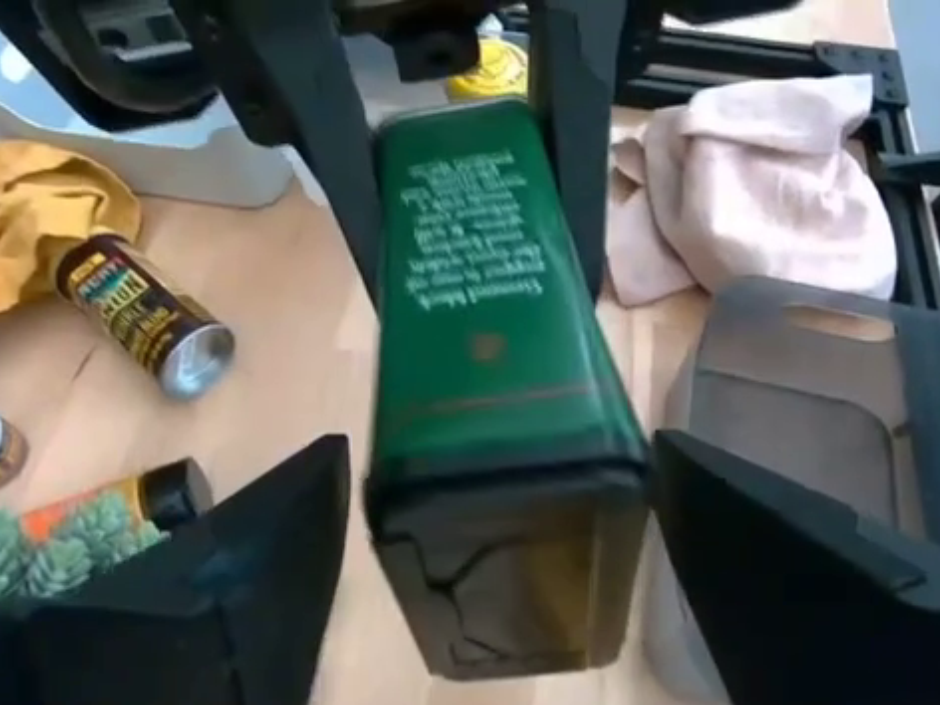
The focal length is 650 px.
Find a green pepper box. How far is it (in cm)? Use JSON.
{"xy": [504, 480], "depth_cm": 7.0}
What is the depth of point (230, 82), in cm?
14.2
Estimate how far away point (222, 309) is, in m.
0.409
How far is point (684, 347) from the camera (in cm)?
39.4
